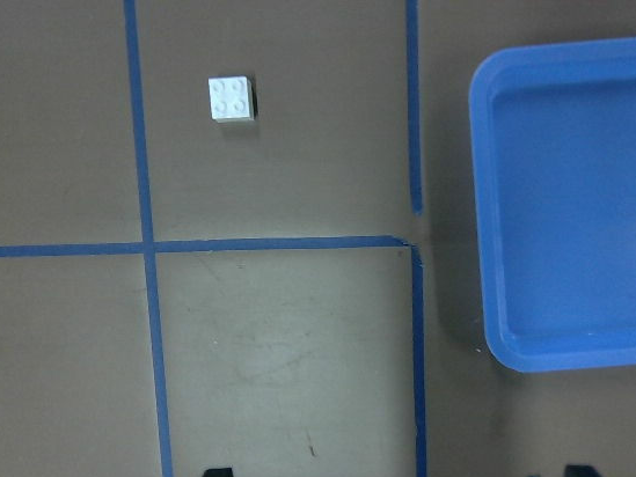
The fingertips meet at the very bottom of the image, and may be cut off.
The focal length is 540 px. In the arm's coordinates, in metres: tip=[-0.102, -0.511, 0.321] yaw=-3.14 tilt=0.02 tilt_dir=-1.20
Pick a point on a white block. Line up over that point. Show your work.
White block: at (232, 97)
Where the gripper would land: (379, 309)
Gap right in the image ≈ -0.121 m
Gap up in the image ≈ 0.185 m
Image right, in the arm's axes = (cos(yaw), sin(yaw)) = (cos(-3.14), sin(-3.14)) = (-1.000, -0.002)
Image up, in the arm's axes = (-sin(yaw), cos(yaw)) = (0.002, -1.000)
Move = gap right × image right + gap up × image up = -0.121 × (-1.000, -0.002) + 0.185 × (0.002, -1.000) = (0.121, -0.185) m
Goal = tip + move = (-0.102, -0.511) + (0.121, -0.185) = (0.019, -0.696) m
Length of the move = √(0.121² + (-0.185)²) = 0.221 m
Lined up to begin with (within 0.02 m)? 0.221 ≥ 0.02, so no
